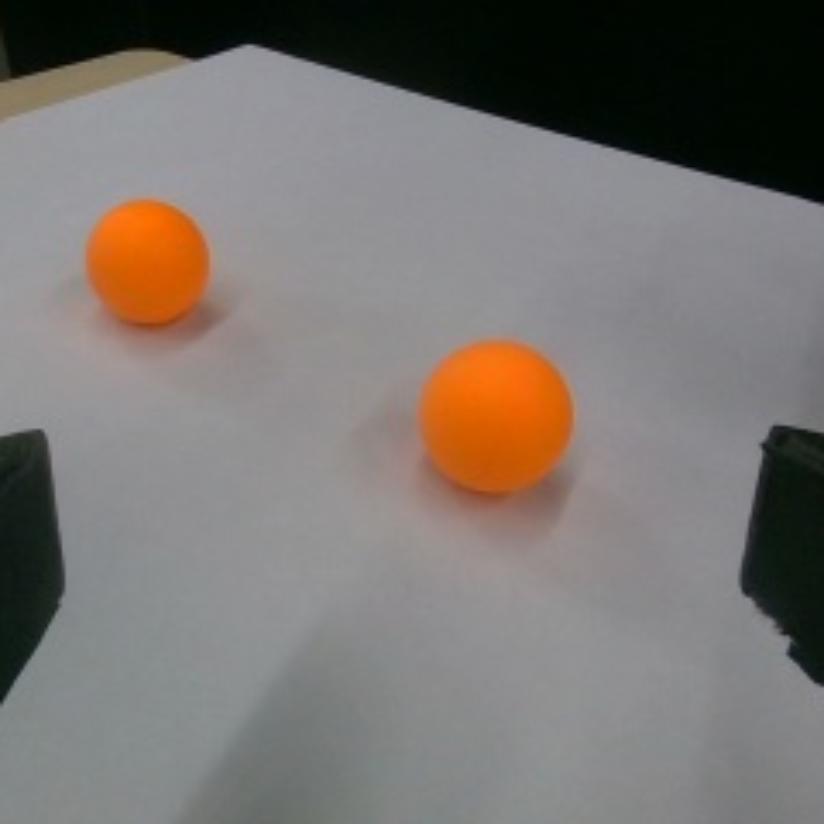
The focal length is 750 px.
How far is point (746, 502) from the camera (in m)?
0.211
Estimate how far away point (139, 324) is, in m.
0.253
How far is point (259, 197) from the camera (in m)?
0.334
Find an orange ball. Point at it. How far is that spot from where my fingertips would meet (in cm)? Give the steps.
Where the fingertips would meet: at (390, 462), depth ≈ 11.4 cm
Orange ball: at (496, 410), depth ≈ 18.1 cm
Forward = object depth − fingertip depth = 18.1 − 11.4 = 6.7 cm
Right of the fingertips ≈ 3.2 cm
Down from the fingertips ≈ -0.8 cm
Total distance = √(forward² + right² + down²) = √(6.7² + 3.2² + (-0.8)²) = 7.5 cm
